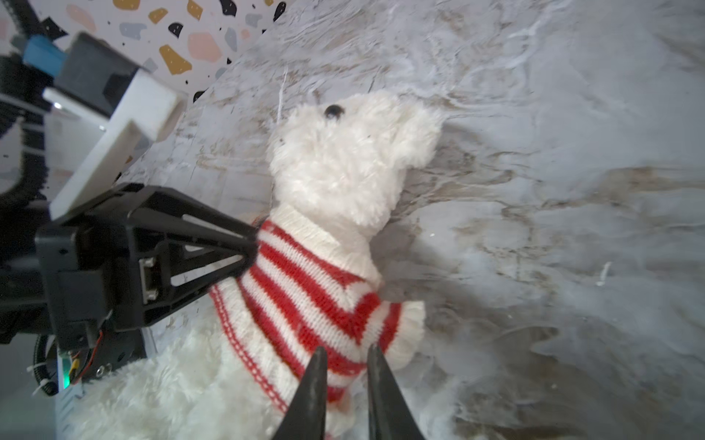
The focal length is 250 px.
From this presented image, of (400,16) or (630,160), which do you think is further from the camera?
(400,16)

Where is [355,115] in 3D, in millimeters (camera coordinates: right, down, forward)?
(6, -67, 177)

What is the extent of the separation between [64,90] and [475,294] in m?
0.265

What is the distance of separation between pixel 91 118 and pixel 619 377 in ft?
1.036

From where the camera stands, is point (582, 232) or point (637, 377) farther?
point (582, 232)

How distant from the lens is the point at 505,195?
0.206 m

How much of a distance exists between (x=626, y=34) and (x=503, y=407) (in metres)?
0.322

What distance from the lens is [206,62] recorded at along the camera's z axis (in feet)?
1.719

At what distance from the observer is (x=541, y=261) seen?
0.178 metres

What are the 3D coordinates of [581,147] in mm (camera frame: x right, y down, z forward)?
(191, -53, 201)

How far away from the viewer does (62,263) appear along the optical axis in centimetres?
11.5

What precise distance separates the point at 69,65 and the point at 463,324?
265 millimetres

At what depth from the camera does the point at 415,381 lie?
0.572 feet

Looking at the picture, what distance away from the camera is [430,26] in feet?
1.087

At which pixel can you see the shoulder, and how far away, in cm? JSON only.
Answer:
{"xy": [275, 248], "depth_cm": 15.6}

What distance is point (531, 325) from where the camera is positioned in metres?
0.165

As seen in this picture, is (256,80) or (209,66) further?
(209,66)

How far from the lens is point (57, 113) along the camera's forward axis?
0.406 ft
